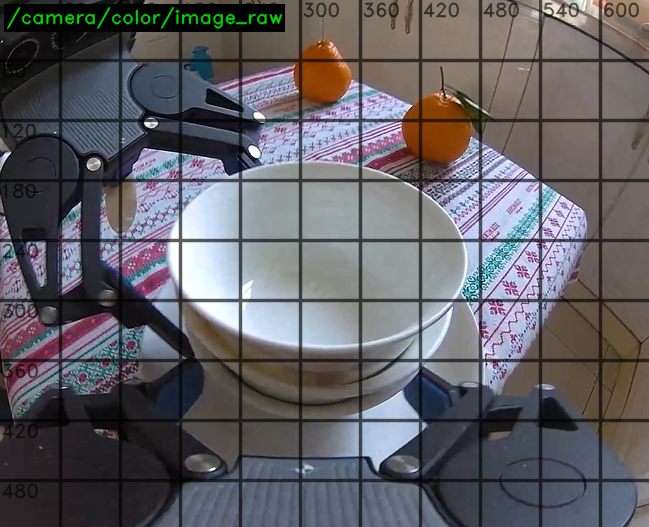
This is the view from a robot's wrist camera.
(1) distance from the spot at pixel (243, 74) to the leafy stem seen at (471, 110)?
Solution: 1651 mm.
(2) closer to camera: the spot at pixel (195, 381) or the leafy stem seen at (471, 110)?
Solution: The spot at pixel (195, 381).
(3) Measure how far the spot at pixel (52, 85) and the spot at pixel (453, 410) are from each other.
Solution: 209 mm.
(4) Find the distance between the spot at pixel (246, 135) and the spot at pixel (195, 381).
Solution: 141 mm.
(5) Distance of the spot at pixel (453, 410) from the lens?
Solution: 76 mm.
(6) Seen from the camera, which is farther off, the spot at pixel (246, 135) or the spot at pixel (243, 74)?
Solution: The spot at pixel (243, 74).
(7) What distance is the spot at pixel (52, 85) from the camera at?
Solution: 109 mm.
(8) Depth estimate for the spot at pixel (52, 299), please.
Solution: 105 mm.
